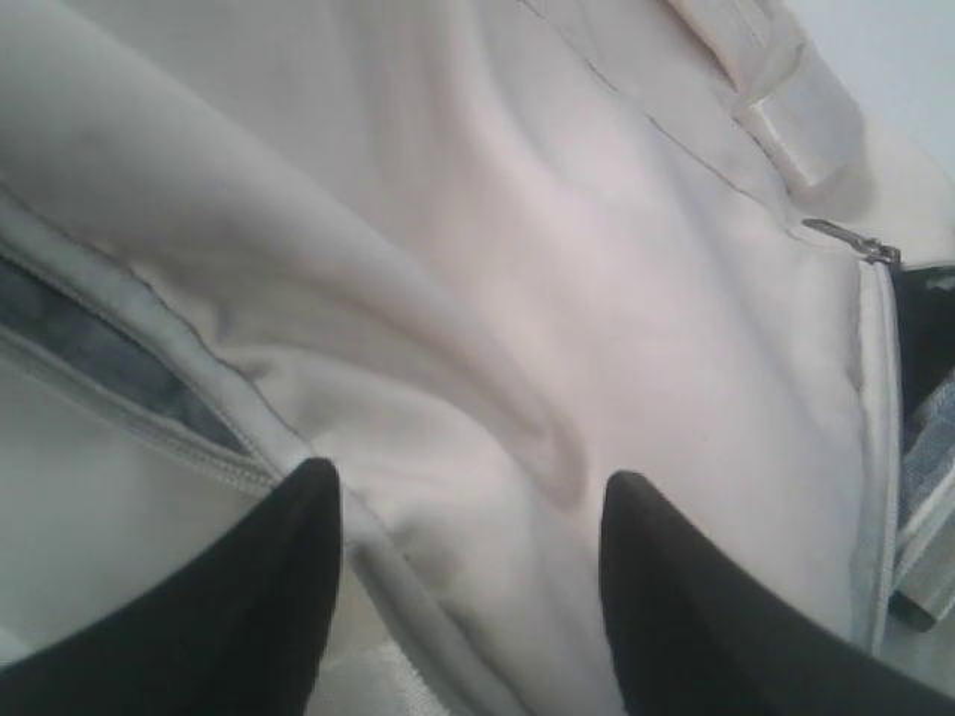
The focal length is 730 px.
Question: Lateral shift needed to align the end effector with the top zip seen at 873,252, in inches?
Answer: right: 5.5 inches

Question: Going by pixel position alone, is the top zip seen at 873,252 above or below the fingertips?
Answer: above

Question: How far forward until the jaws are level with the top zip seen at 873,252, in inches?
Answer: 5.7 inches

